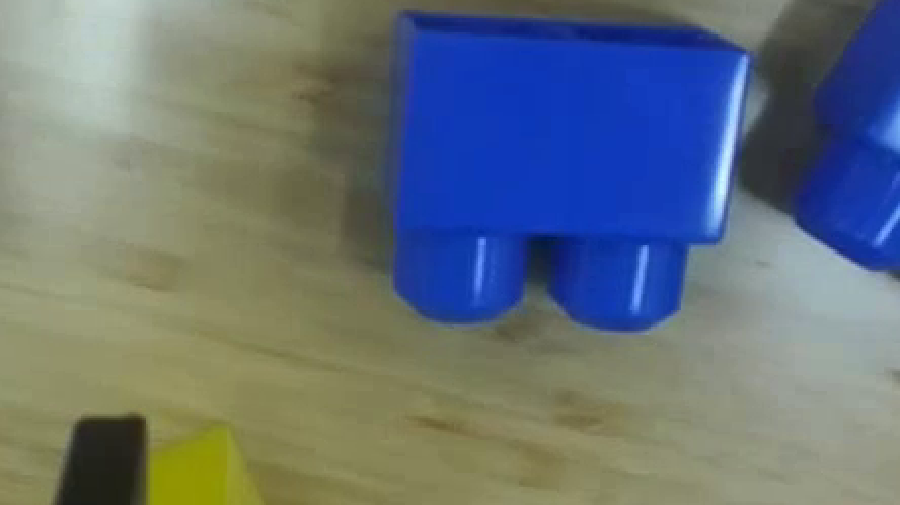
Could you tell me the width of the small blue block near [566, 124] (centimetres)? 6.2 centimetres
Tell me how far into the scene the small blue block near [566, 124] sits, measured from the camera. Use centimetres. 27.6 centimetres
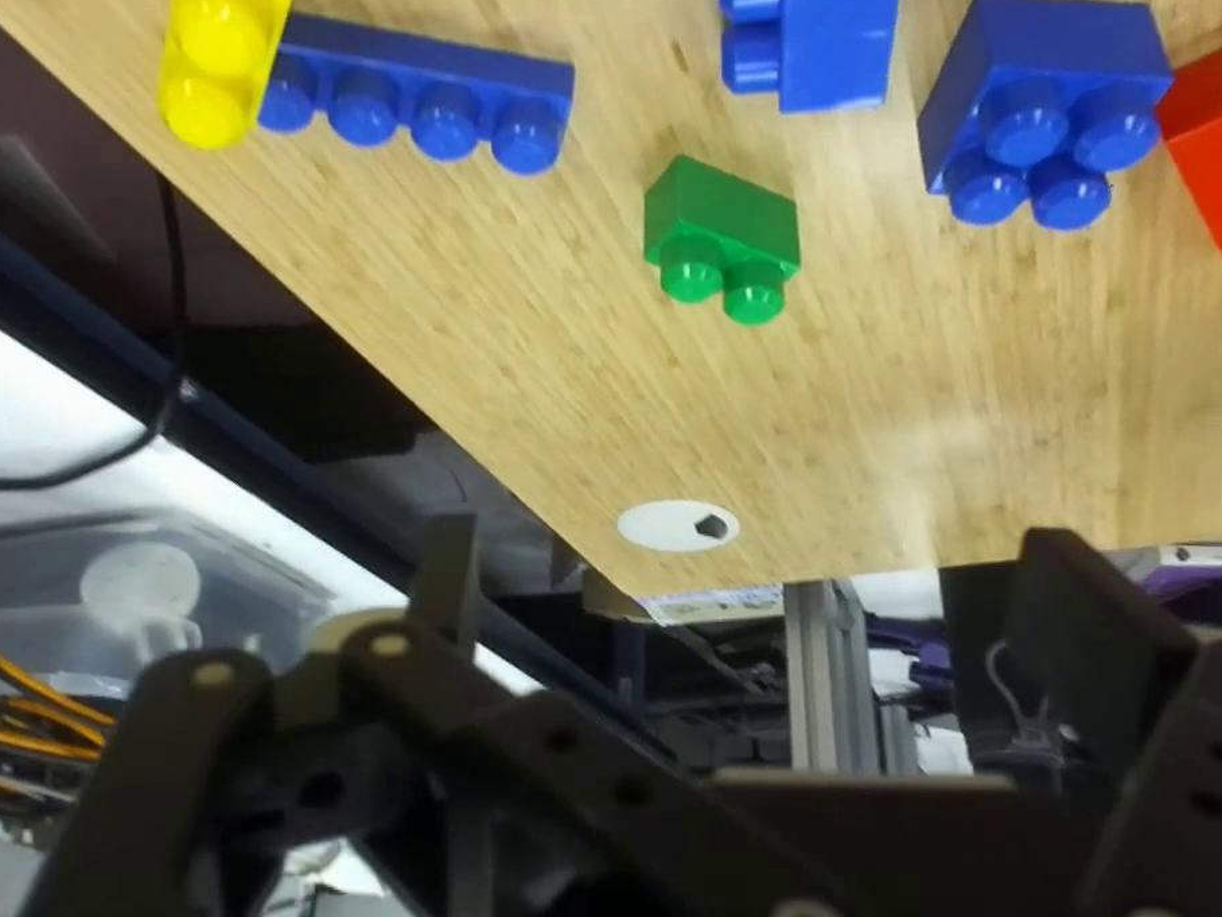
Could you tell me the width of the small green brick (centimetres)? 7.0 centimetres
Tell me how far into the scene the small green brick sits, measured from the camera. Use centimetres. 42.3 centimetres
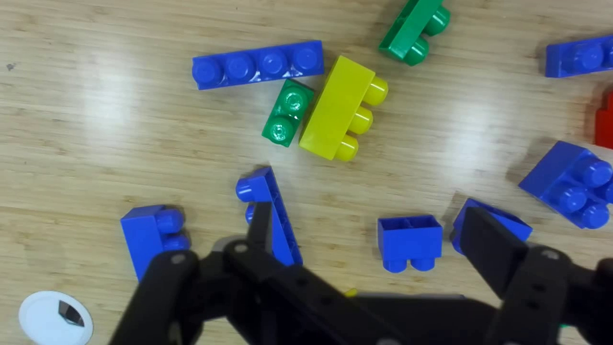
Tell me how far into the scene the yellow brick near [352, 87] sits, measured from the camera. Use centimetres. 33.5 centimetres
